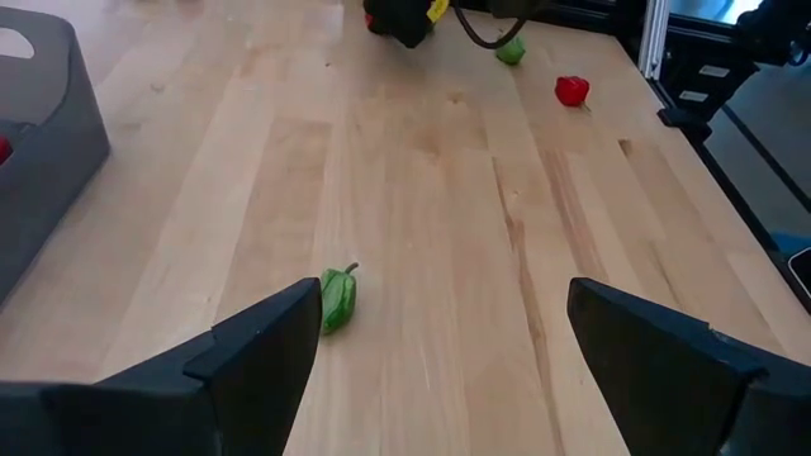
tool tip to the grey bin located at x=46, y=151, distance please
Report lengths in centimetres. The fingertips are 24.8 centimetres from the grey bin located at x=46, y=151.
